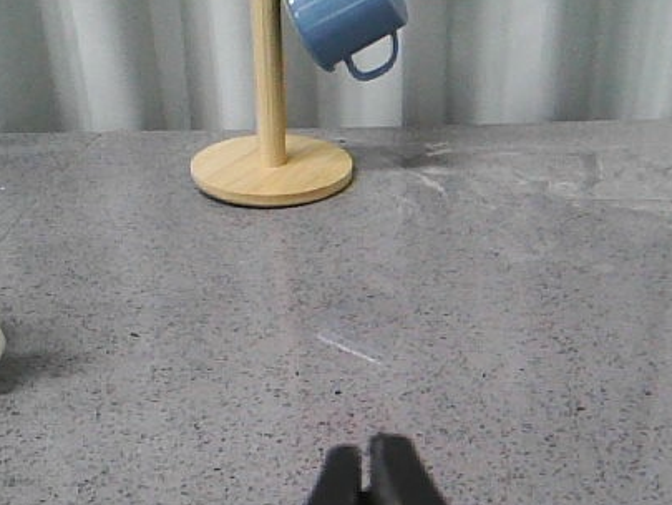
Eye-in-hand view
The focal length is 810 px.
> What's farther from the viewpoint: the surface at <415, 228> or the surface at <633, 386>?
surface at <415, 228>
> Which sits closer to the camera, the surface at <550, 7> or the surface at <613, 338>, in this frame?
surface at <613, 338>
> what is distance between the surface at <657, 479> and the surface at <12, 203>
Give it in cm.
48.6
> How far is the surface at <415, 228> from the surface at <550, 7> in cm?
29.6
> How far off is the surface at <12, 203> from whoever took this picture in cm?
61.7
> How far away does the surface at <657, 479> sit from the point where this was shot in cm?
33.1
